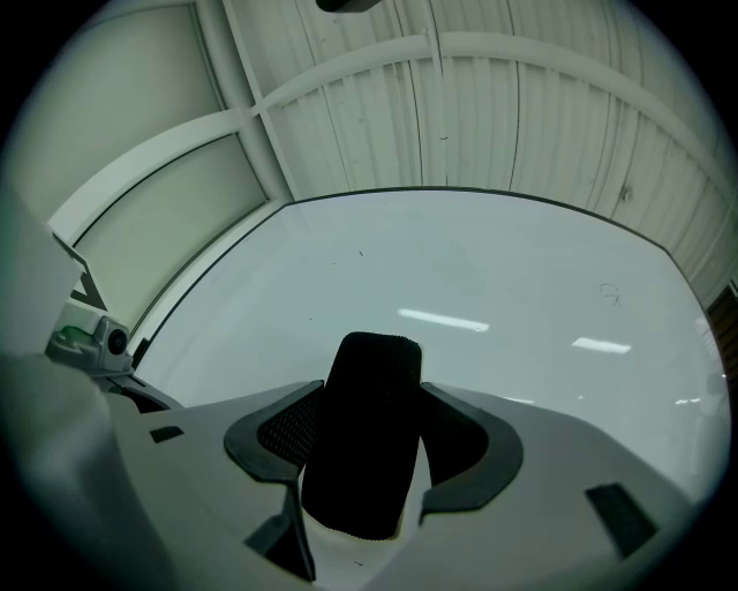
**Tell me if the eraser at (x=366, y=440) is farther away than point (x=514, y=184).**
No.

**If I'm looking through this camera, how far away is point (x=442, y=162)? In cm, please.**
112.2 cm from the camera.

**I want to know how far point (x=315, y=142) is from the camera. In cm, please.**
126.9 cm.

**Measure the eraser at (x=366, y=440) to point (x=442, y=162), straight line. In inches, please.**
The distance is about 64.2 in.

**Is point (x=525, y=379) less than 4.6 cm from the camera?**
No.

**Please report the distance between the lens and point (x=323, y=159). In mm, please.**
It's about 1389 mm away.

